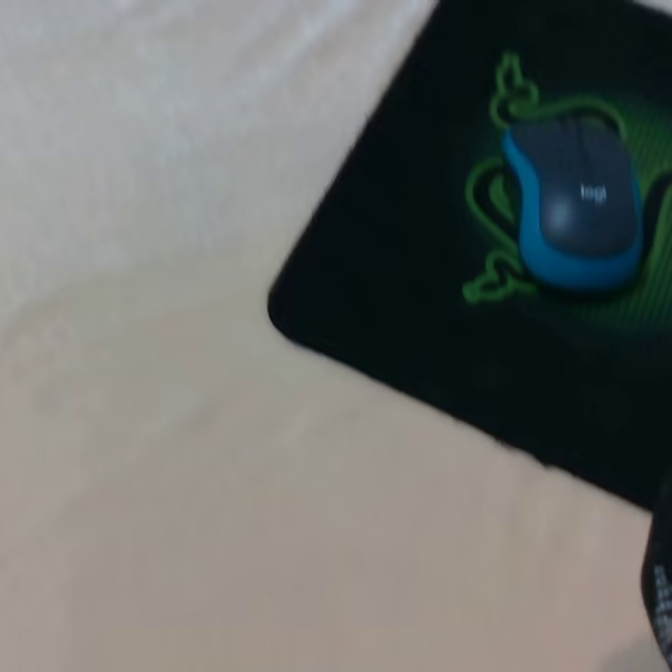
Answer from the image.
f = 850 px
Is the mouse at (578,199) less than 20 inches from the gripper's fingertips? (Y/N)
Y
